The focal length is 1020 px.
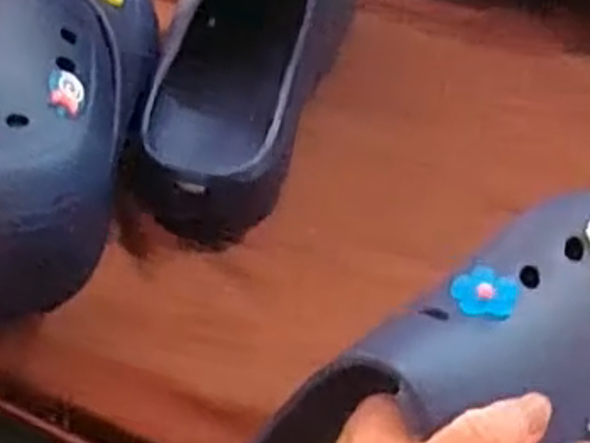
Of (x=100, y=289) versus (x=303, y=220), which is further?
(x=303, y=220)

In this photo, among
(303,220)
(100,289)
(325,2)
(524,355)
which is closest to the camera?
(524,355)

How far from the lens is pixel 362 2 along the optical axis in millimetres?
693

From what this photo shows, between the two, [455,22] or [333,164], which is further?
[455,22]

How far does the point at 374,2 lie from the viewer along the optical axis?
697mm

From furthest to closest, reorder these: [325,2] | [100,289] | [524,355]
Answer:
[325,2] → [100,289] → [524,355]

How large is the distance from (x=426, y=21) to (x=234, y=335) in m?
0.291

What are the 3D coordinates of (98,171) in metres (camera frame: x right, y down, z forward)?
(-0.086, -0.022, 0.446)

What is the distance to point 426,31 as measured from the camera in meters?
0.676

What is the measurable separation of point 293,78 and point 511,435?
0.260 m

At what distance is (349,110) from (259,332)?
174 millimetres

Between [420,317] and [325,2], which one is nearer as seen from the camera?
[420,317]

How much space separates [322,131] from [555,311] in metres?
0.232

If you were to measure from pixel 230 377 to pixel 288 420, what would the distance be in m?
0.114

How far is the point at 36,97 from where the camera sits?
421mm

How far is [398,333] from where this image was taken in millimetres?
389

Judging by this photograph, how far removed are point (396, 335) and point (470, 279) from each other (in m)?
0.041

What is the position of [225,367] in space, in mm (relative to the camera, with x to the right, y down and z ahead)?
(-34, 71, 495)

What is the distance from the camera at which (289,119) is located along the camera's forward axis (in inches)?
21.54

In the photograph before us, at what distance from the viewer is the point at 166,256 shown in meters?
0.509

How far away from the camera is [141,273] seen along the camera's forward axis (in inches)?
19.74

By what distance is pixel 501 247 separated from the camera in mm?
429

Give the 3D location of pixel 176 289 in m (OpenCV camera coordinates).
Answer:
(-0.059, 0.034, 0.504)
